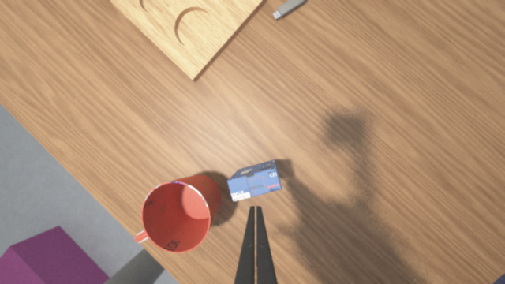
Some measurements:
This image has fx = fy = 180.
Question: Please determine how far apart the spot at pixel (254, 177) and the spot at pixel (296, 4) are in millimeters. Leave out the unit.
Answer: 206

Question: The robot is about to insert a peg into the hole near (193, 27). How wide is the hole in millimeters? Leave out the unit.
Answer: 50

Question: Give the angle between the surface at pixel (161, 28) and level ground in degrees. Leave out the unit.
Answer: 0

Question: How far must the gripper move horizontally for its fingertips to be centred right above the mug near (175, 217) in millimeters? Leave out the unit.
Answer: 86

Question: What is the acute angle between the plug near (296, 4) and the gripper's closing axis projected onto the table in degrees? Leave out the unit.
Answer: 30

